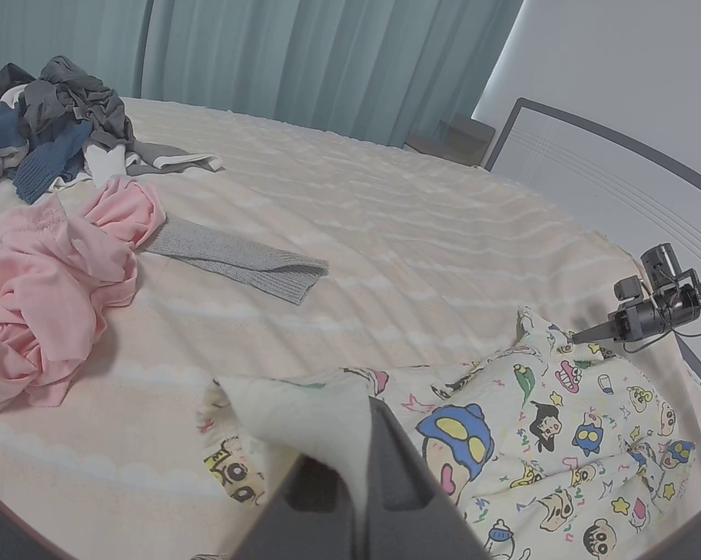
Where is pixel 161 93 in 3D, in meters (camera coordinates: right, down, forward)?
(-0.882, -0.835, 0.986)

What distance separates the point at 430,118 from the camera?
1476 mm

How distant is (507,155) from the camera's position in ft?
4.000

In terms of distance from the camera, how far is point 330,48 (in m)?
1.025

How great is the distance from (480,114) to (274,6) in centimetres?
125.8

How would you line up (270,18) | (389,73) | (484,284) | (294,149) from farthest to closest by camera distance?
1. (389,73)
2. (270,18)
3. (294,149)
4. (484,284)

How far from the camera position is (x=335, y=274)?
0.350 m

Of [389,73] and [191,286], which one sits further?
[389,73]

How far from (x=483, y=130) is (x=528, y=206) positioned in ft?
3.020

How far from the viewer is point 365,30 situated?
1.007 m

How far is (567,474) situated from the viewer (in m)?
0.171

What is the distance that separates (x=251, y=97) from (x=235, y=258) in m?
1.186

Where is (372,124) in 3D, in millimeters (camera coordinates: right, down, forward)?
(116, -823, 1357)

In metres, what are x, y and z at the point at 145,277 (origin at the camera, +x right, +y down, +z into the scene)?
(-0.209, 0.001, 0.253)

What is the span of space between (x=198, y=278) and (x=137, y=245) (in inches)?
3.38

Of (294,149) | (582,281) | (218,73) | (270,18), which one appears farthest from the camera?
(218,73)

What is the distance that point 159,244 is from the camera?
28.6cm

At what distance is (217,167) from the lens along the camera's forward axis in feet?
1.587

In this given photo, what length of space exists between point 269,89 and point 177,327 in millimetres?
1284

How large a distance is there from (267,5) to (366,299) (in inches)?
52.55

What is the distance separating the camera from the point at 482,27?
1090mm

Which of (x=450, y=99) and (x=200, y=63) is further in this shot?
(x=450, y=99)

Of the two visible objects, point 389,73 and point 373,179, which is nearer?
point 373,179
